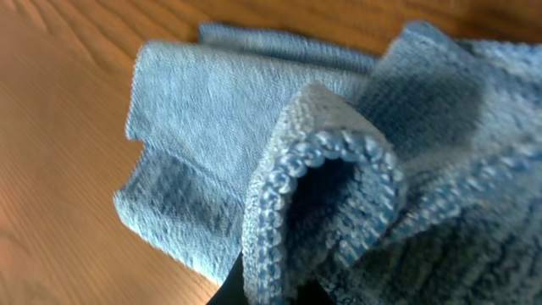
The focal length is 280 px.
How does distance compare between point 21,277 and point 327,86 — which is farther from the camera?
point 21,277

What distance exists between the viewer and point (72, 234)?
0.210 meters

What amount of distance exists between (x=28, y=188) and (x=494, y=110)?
0.326 metres

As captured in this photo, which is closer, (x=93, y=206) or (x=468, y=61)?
(x=468, y=61)

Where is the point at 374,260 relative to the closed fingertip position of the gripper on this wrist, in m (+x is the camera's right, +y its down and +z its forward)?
(0.037, 0.003, -0.001)

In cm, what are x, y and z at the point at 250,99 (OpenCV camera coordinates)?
(-0.8, -2.2, 11.8)

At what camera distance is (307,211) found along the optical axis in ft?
0.262

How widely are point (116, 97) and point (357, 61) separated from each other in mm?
155

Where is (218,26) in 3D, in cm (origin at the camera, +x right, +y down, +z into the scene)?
(-2.5, -6.3, 13.9)

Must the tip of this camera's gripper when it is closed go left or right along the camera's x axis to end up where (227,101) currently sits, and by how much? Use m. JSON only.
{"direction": "left", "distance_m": 0.018}

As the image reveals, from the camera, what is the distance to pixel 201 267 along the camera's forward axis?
0.425 ft

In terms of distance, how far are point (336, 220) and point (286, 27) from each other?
90mm

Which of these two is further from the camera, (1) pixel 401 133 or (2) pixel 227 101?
(2) pixel 227 101

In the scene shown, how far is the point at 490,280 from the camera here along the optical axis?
0.087 m

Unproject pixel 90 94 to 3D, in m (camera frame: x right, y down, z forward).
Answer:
(-0.128, -0.041, 0.196)

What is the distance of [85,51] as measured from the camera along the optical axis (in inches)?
7.76

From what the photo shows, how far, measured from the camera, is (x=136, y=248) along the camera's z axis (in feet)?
0.577

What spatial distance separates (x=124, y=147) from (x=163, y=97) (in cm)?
6.6

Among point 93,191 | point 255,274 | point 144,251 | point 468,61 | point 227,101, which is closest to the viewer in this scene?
point 255,274

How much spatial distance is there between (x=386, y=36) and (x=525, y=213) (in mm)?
75

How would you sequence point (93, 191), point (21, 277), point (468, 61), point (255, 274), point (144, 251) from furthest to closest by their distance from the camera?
1. point (21, 277)
2. point (93, 191)
3. point (144, 251)
4. point (468, 61)
5. point (255, 274)

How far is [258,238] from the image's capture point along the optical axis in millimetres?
65

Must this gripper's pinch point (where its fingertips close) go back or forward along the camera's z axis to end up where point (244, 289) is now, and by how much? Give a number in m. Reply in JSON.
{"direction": "back", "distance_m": 0.034}

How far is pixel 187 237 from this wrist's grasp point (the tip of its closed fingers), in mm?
52

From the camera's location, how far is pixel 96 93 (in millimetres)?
192

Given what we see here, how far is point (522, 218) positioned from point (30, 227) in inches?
13.08

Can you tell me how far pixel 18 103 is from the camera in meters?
0.246
